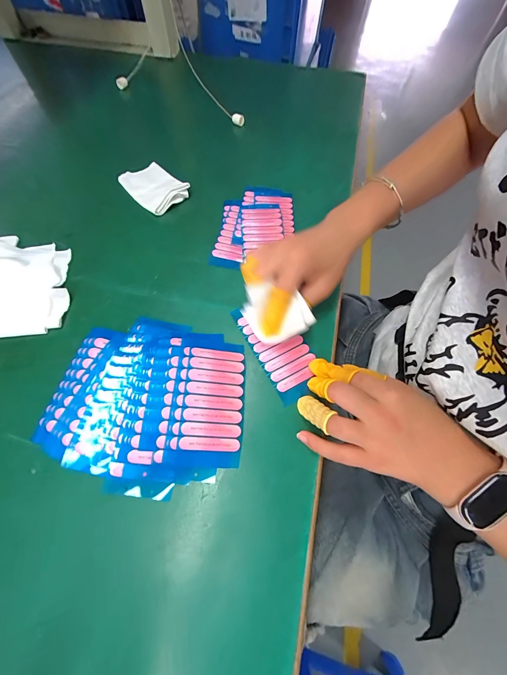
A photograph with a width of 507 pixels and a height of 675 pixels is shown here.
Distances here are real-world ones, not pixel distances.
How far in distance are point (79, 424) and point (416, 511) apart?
37.4 cm

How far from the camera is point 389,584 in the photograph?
0.310m

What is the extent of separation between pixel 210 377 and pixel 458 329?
219 millimetres

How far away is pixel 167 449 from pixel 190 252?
238 millimetres

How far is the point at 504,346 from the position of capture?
0.198 metres

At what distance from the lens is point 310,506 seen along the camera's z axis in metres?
0.224

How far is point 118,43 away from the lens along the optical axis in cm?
56.0

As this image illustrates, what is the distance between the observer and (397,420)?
0.678 feet

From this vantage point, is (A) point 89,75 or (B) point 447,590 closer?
(B) point 447,590

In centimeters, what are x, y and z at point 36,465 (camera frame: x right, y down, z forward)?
(-18.7, 11.0, 23.3)

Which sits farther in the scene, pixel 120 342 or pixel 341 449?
pixel 120 342

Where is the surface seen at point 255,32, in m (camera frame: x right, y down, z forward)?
(0.006, -0.814, 0.725)

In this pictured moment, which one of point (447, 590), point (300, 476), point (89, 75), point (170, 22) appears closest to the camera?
point (300, 476)

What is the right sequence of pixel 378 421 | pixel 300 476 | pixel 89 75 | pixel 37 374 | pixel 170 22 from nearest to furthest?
pixel 378 421
pixel 300 476
pixel 37 374
pixel 89 75
pixel 170 22

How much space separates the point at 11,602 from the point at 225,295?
0.304m

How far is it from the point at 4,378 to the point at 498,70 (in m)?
0.531

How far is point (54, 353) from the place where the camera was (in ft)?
0.915

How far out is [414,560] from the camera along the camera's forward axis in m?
0.315

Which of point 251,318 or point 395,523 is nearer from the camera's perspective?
point 251,318

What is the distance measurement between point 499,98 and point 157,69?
2.001ft

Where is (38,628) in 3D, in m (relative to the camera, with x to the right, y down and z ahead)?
(-0.153, 0.208, 0.193)

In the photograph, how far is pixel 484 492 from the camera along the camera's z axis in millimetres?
191

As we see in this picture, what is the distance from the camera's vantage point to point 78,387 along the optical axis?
0.829 feet
